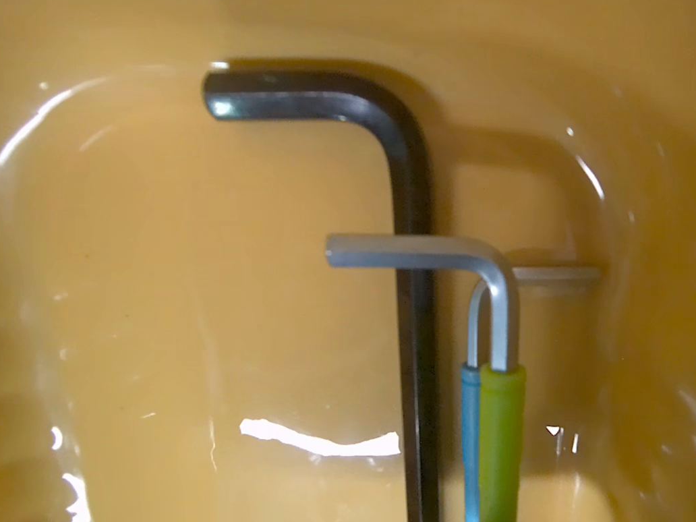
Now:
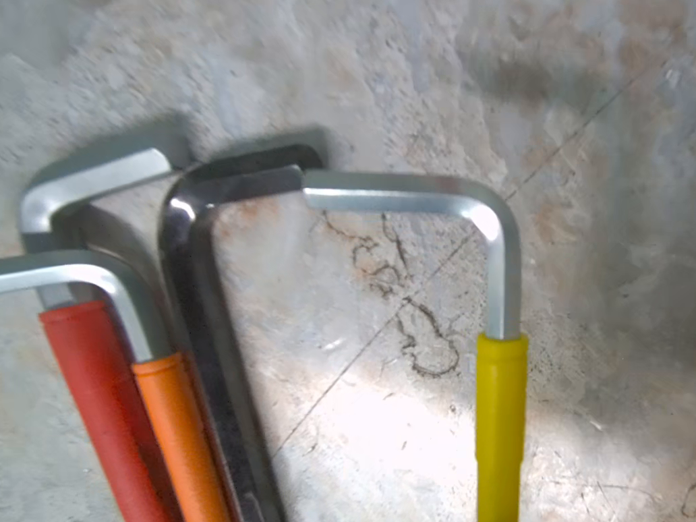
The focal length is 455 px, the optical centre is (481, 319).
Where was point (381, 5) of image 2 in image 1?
out of view
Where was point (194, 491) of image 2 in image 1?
out of view
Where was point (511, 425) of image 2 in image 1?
moved
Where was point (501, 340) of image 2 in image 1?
moved
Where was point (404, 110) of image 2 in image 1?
out of view
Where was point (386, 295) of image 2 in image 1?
out of view
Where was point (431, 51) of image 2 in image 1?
out of view
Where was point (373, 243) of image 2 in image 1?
out of view
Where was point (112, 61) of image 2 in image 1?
out of view
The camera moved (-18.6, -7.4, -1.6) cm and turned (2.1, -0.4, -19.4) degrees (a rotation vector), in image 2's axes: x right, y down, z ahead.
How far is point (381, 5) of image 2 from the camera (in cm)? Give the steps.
Same point in image 1: out of view, so can't triangulate
Depth by eye ≈ 10.7 cm
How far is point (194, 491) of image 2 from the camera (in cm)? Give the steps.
Same point in image 1: out of view, so can't triangulate
Depth by eye ≈ 13.4 cm
